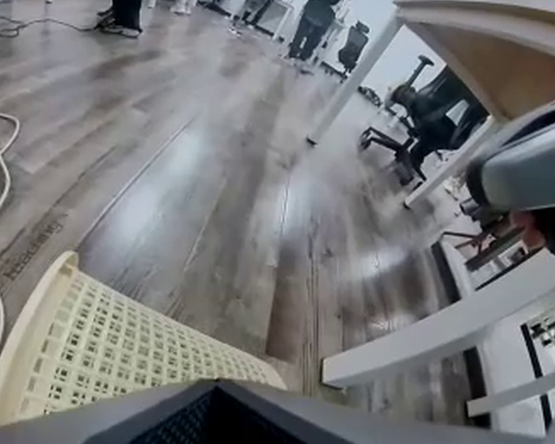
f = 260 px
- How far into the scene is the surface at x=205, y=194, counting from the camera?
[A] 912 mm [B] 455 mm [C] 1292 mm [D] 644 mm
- D
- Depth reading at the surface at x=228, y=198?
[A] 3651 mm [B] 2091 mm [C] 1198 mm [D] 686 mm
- D
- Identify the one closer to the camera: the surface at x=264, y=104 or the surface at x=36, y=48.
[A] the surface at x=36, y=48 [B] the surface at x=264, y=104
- A
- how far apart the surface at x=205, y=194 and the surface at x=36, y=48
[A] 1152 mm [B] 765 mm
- A
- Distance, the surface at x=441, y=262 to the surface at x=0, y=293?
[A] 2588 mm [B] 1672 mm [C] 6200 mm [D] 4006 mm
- B
